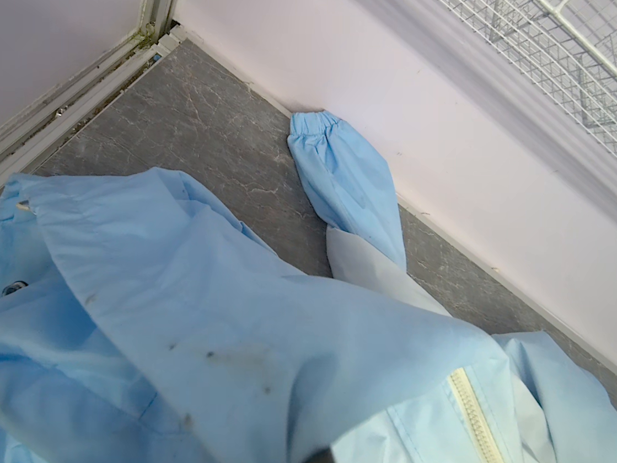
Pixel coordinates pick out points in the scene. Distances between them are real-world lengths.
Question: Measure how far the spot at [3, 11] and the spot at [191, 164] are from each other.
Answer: 21.4cm.

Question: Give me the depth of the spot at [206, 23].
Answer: 50.2cm.

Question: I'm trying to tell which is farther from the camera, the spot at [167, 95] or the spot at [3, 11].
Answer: The spot at [167, 95].

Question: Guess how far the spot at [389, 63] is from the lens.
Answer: 48.1cm.

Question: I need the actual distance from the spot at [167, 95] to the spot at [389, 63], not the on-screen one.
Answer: 28.7cm.

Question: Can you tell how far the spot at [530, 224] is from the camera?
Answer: 59.5cm.

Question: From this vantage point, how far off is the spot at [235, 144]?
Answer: 47.0cm.

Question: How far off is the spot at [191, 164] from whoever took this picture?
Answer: 42.4cm.

